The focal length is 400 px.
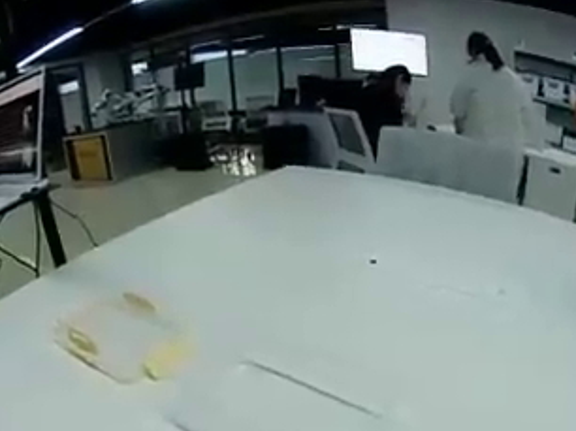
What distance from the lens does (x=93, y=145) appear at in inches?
169.03

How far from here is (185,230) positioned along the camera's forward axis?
2.551 feet

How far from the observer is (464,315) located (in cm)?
47.4

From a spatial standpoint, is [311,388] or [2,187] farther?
[2,187]

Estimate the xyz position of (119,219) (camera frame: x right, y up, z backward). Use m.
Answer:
(-1.384, 0.011, -3.098)

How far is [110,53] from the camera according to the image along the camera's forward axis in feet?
17.340

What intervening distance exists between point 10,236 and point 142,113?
261.0 centimetres

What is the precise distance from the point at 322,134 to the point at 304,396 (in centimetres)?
387.2

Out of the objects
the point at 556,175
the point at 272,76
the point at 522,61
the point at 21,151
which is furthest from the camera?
the point at 272,76

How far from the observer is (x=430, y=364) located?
0.385m

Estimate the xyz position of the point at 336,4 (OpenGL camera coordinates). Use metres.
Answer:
(0.717, 2.851, -4.745)

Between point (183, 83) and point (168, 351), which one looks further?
point (183, 83)

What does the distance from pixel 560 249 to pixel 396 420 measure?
2.103ft

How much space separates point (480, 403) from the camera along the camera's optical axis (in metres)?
0.324

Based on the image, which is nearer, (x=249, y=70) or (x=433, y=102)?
(x=433, y=102)

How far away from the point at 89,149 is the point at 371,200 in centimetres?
428.7

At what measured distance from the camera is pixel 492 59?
78.54 inches

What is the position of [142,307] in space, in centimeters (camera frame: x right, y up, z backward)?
(-19.6, -12.1, -49.8)

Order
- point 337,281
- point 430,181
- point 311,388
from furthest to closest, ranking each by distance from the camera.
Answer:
point 430,181 > point 337,281 > point 311,388

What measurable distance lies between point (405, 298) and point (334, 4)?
5.204 meters

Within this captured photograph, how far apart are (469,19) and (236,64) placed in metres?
3.114

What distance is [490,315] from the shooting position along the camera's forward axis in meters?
0.473

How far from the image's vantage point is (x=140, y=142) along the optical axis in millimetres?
4627
